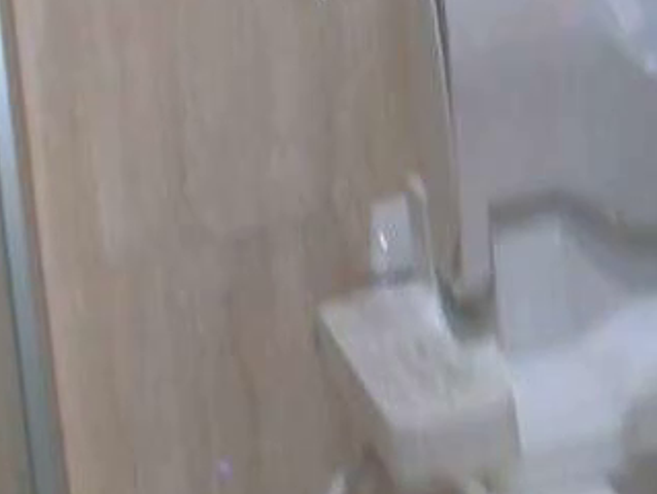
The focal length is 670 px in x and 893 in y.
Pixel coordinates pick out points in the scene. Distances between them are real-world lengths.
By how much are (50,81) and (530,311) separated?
635 millimetres

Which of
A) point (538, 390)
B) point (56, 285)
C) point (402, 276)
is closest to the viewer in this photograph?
point (538, 390)

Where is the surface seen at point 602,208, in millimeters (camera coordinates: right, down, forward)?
(191, -19, 502)

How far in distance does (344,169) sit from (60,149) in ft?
1.196

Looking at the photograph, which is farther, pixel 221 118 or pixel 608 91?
pixel 221 118

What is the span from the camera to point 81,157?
32.50 inches

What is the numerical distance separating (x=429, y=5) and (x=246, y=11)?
0.424 meters

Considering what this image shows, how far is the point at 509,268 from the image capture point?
49.3 cm

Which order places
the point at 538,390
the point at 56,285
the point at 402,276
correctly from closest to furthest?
the point at 538,390 < the point at 402,276 < the point at 56,285

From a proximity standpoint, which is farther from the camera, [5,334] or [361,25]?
[361,25]

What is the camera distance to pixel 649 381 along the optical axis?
0.477 m

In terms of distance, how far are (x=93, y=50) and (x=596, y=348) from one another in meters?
0.650

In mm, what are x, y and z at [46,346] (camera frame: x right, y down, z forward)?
(-350, 91, 779)

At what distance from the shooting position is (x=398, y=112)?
884mm

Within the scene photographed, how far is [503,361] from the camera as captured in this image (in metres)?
0.488

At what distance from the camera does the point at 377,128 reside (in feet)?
2.893

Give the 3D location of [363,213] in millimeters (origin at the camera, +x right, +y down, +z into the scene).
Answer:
(40, -31, 864)

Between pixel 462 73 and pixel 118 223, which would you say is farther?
pixel 118 223

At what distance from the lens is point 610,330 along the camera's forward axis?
509 millimetres

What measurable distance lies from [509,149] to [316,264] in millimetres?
396

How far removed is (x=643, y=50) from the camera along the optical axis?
567mm

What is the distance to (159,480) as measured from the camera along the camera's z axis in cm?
79.2

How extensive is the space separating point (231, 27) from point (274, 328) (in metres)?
0.297
